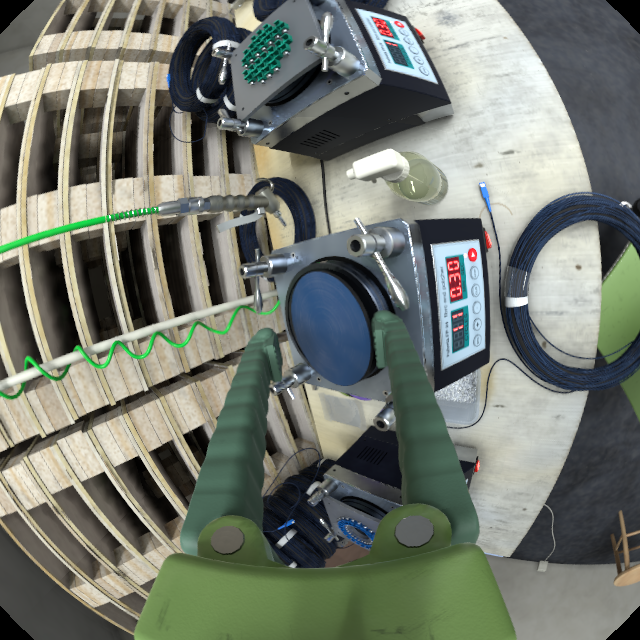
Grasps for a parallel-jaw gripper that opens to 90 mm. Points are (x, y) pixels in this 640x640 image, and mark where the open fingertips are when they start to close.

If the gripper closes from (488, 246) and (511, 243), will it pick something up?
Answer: No

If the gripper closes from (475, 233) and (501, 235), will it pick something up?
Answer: No

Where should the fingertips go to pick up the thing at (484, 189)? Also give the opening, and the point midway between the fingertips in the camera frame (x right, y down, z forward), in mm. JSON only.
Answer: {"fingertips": [[471, 193], [497, 192]], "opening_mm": 40, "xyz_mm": [235, -182, 285]}

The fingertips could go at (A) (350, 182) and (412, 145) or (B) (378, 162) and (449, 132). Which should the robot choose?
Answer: A

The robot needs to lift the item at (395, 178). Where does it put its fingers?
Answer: [[366, 197], [405, 139]]

